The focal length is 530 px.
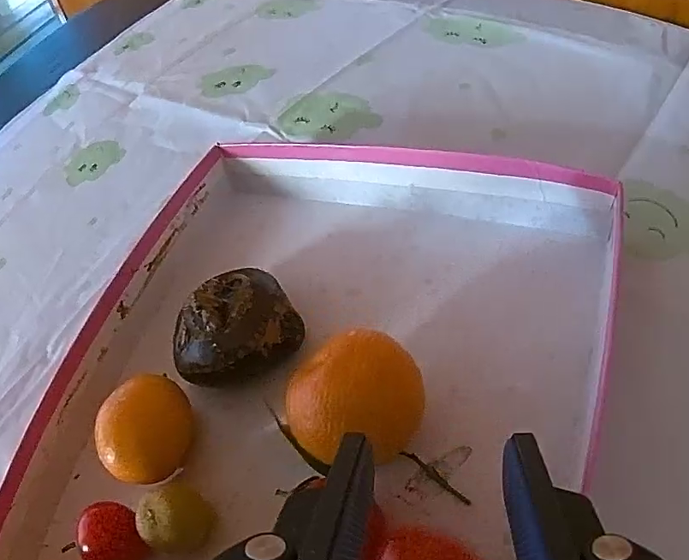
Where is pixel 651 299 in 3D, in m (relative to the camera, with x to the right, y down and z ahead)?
(0.115, 0.006, 0.175)

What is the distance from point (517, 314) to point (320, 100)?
18.9 cm

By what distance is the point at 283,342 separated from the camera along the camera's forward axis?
186 millimetres

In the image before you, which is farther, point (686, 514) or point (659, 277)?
point (659, 277)

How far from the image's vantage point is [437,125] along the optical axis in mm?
265

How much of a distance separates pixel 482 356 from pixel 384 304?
0.04 m

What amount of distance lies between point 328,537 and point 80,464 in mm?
162

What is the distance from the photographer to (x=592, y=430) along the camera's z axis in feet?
0.41

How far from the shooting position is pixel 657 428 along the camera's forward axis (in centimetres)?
14.6

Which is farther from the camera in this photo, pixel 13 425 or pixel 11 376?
pixel 11 376

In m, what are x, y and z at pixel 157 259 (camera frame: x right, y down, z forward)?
(-0.085, -0.010, 0.230)

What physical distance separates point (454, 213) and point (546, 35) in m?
0.18

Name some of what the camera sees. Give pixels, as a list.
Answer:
- green leaf (307, 457)

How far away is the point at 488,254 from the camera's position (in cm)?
20.2

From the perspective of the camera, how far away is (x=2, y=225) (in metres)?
0.34

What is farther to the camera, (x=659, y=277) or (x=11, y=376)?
(x=11, y=376)

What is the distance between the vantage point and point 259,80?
345 millimetres

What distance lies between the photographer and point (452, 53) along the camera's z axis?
31.0 cm
